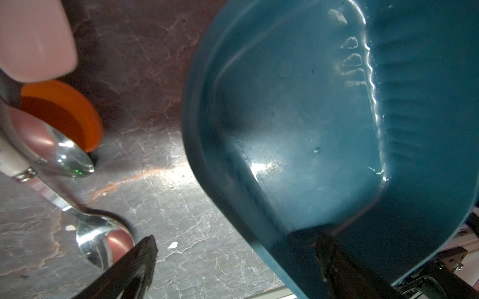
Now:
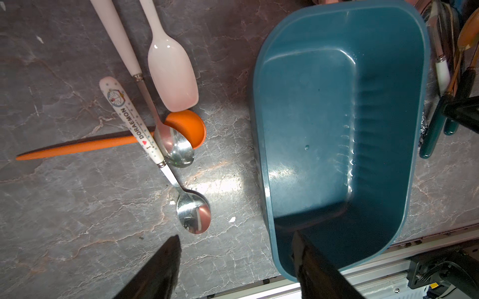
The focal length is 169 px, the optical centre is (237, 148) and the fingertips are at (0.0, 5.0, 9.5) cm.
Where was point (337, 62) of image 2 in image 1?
[338, 15]
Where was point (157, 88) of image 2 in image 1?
out of view
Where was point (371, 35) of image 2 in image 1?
out of view
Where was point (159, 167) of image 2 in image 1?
[19, 181]
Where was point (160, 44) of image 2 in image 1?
out of view
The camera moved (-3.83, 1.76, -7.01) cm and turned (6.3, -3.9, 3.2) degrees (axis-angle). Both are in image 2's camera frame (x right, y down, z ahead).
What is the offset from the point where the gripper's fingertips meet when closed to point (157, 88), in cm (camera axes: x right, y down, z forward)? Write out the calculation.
In image 1: out of view, so can't triangulate
Estimated depth ≈ 15.6 cm
Right of the camera ≈ -7.4 cm
Down from the camera ≈ -5.2 cm
Offset = (right, down, depth) − fingertips = (-7.4, -5.2, 15.6) − (0.0, 5.0, 9.5) = (-7.4, -10.2, 6.1) cm
Between the fingers? no
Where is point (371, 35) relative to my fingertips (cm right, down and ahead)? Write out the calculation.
In image 1: out of view, so can't triangulate
Estimated depth ≈ 16.4 cm
Right of the camera ≈ 13.1 cm
Down from the camera ≈ -10.4 cm
Offset = (right, down, depth) − fingertips = (13.1, -10.4, 16.4) − (0.0, 5.0, 9.5) = (13.1, -15.4, 6.9) cm
Between the fingers? no
